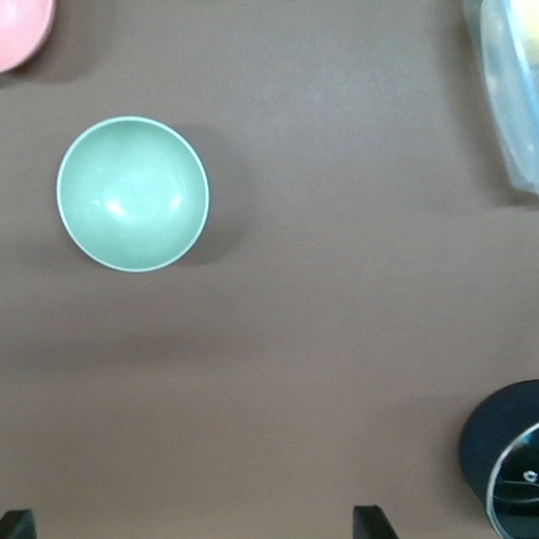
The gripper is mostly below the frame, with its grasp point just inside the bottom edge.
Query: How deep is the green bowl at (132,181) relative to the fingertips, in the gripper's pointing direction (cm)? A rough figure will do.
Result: 37 centimetres
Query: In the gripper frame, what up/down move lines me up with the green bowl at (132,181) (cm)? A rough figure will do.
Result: up: 15 centimetres
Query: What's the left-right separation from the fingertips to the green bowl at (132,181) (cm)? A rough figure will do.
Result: left: 8 centimetres
